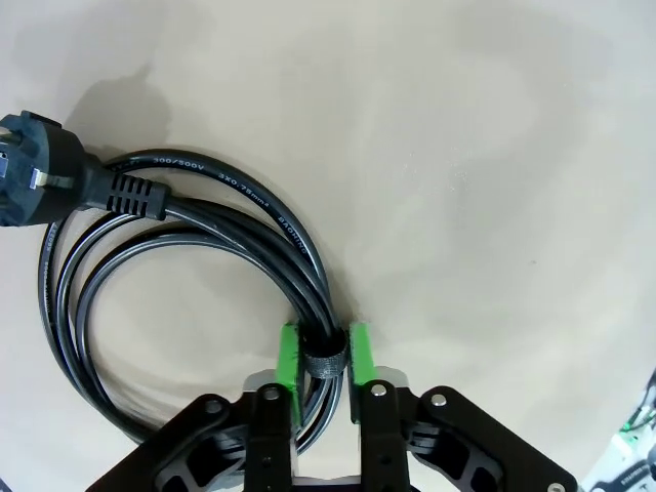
Find the depth of pixel (145, 381). (in millimetres) Roughly is fine. Just the number. 159
Could you estimate how far pixel (370, 367) is from the camera in millimetres? Roughly is fine. Just the number. 119
Along the viewing direction, how far away is the chunky plug at (46, 174) in millimetres? Roughly is fine. Just the number. 84
How far is the chunky plug at (46, 174) located from pixel (432, 115) in millimetres? Roughly is fine. Just the number. 129
